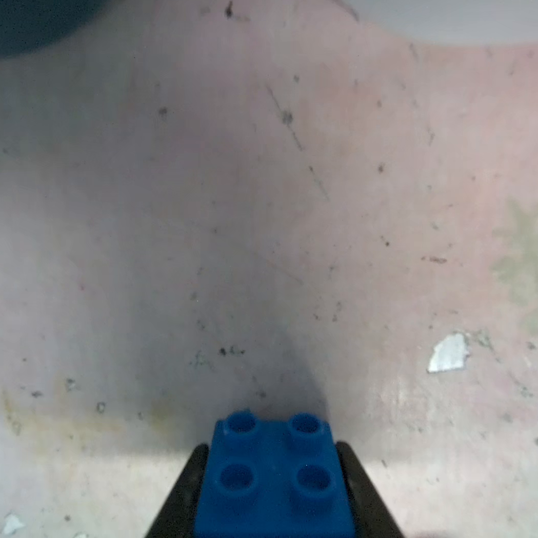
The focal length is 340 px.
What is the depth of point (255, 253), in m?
0.090
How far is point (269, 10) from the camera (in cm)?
7.8
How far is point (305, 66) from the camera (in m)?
0.080
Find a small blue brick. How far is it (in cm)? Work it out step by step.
Location: (274, 492)
Edges: (204, 474), (342, 474)
Apparent size = 342 - 204 = 138 px
True size ~ 3.0 cm
Depth = focal length * true size / apparent size = 340 * 3.0 / 138 = 7.4 cm
